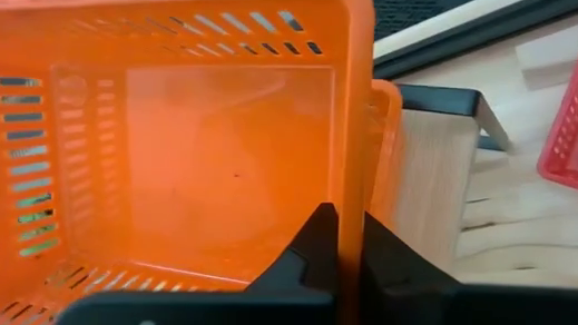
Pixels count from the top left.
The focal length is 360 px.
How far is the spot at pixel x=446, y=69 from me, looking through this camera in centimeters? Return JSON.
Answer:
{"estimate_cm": 32.6}
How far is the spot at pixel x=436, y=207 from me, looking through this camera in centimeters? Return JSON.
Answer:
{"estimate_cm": 18.6}
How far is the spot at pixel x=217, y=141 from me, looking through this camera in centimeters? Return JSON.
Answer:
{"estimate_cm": 16.8}
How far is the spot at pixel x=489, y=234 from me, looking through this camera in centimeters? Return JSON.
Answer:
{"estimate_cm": 29.6}
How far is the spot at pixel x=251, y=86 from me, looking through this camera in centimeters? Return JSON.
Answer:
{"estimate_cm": 15.9}
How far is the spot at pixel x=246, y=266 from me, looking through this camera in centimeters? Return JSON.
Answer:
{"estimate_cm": 17.2}
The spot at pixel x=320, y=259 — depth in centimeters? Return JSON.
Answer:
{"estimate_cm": 6.8}
